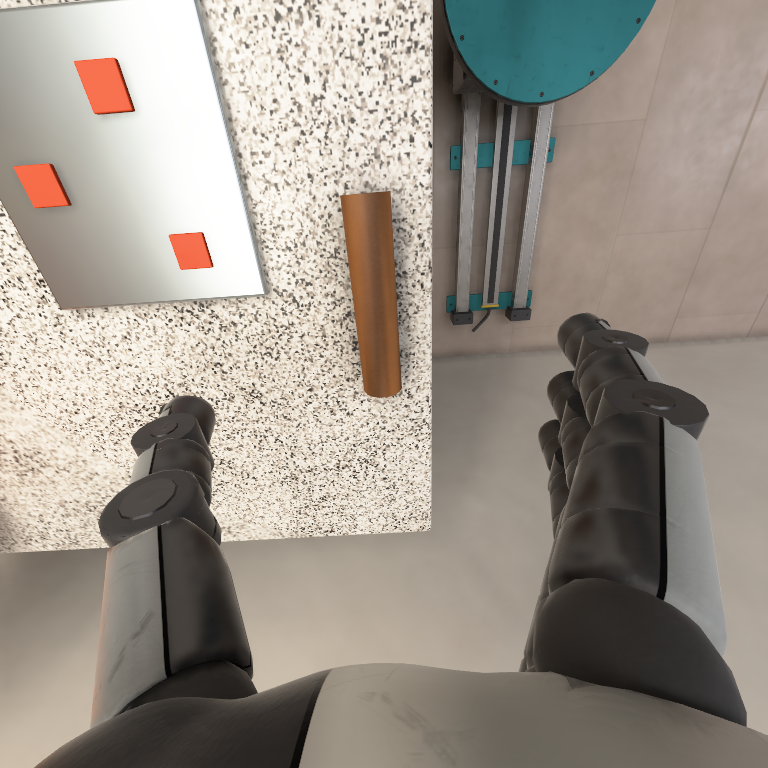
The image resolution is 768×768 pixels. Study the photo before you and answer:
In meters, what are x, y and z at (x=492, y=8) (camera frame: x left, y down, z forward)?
(-0.213, -0.738, 0.665)

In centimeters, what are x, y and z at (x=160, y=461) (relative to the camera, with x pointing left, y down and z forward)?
(6.4, 2.2, 9.6)

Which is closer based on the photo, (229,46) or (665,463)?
(665,463)

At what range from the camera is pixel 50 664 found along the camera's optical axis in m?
0.507

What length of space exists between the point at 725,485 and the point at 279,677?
91.0 cm

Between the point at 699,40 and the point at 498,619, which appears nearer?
the point at 498,619

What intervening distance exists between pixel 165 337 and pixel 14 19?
0.207 metres

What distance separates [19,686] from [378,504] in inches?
23.31

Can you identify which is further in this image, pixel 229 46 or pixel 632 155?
pixel 632 155

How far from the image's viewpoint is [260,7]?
0.673 ft

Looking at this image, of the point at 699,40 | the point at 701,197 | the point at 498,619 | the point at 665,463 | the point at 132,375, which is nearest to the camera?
the point at 665,463

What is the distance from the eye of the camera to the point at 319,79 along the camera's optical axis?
0.728 ft

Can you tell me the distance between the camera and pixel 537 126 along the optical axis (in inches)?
36.52

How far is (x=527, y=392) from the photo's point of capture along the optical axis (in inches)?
41.72

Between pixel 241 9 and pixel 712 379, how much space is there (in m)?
1.412

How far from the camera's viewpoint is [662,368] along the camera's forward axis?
1130mm

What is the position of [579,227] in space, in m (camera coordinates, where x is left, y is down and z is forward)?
(-0.631, -0.506, 1.092)

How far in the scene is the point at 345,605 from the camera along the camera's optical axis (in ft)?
1.806

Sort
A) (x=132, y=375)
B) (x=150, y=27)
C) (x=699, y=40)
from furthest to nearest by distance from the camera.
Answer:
(x=699, y=40) → (x=132, y=375) → (x=150, y=27)

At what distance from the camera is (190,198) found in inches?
9.77

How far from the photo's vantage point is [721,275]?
3.846 ft

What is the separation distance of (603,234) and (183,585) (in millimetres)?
1387

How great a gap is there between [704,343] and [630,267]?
449 mm
